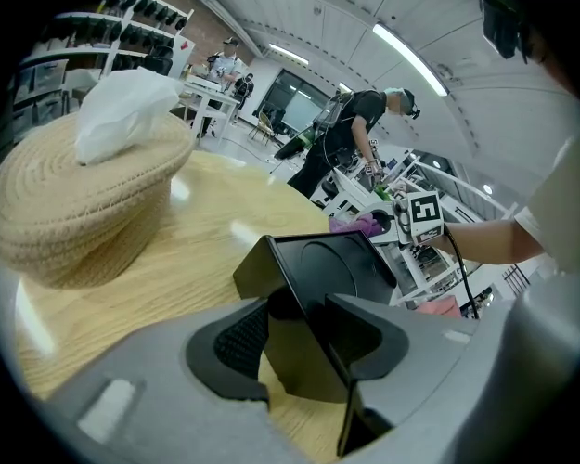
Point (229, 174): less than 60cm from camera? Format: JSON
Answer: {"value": true}
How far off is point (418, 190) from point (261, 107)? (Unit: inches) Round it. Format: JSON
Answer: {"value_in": 231}
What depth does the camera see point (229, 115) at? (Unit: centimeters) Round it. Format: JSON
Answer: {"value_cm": 137}
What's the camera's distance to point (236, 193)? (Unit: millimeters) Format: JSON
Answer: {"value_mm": 239}
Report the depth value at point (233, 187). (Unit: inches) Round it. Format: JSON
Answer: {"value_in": 10}
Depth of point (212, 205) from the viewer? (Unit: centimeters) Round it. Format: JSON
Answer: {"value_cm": 19}
